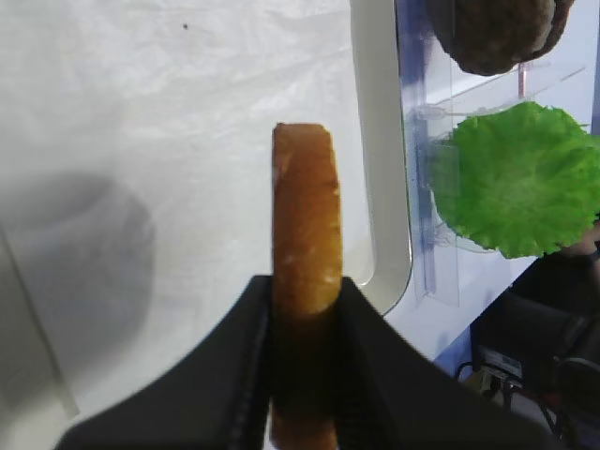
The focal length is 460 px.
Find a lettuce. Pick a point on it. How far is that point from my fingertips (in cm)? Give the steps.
Where the fingertips would meet: pixel (304, 309), depth: about 12.1 cm
Lettuce: pixel (516, 173), depth: about 33.3 cm
Forward = object depth - fingertip depth = 33.3 - 12.1 = 21.2 cm
Right of the fingertips: about 15.4 cm
Down from the fingertips: about -4.9 cm
Straight-line distance = sqrt(forward^2 + right^2 + down^2) = sqrt(21.2^2 + 15.4^2 + (-4.9)^2) = 26.7 cm
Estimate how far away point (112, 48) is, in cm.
19.0
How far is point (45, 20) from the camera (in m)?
0.173
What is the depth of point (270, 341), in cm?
10.0
